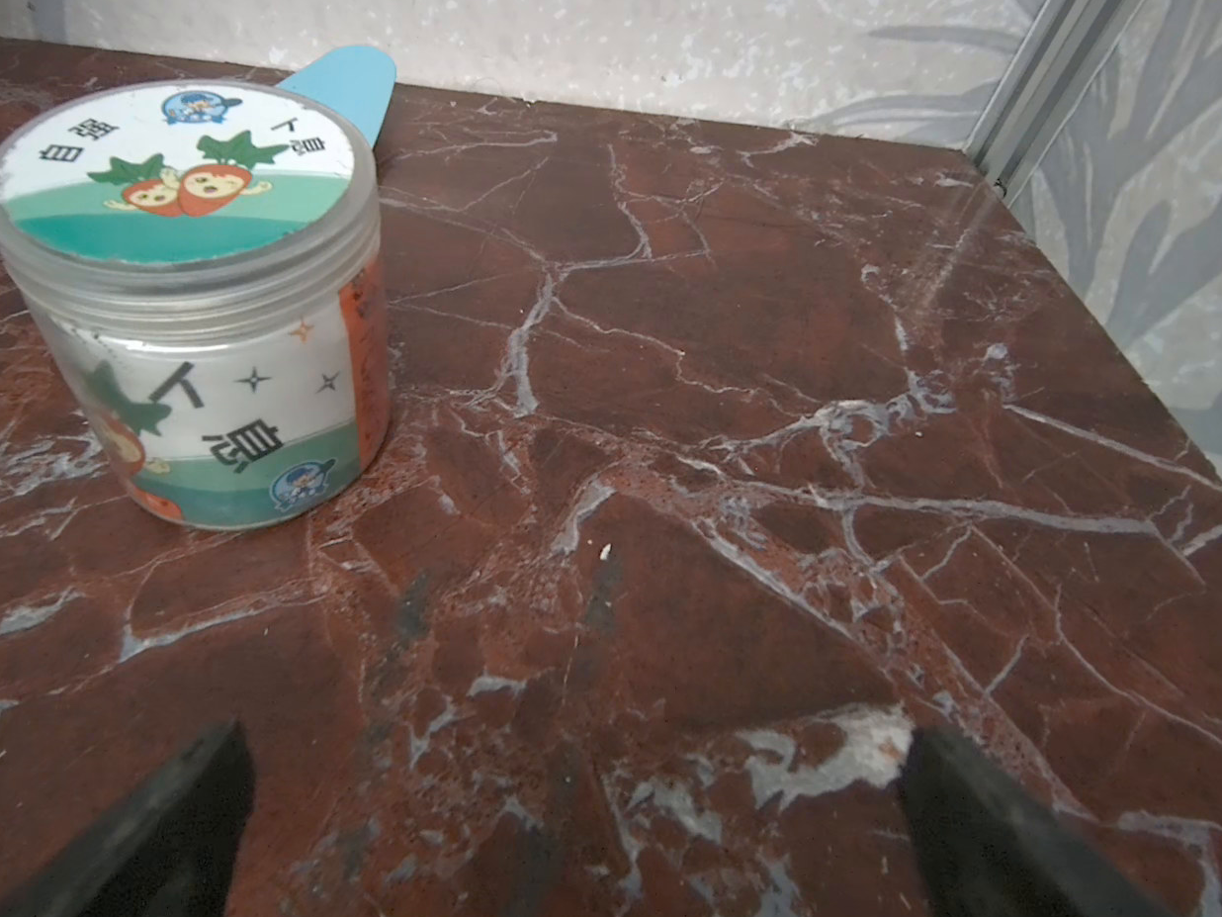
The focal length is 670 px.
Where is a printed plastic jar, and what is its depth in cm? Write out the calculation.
Location: (180, 210)
Edges: (61, 371), (377, 205)
Size in the image = sqrt((377 - 61)^2 + (371 - 205)^2) = 357 px
Real size ≈ 8.1 cm
Depth = focal length * real size / size in the image = 670 * 8.1 / 357 = 15.2 cm
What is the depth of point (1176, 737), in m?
0.188
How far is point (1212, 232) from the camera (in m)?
0.331
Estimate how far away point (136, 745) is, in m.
0.155
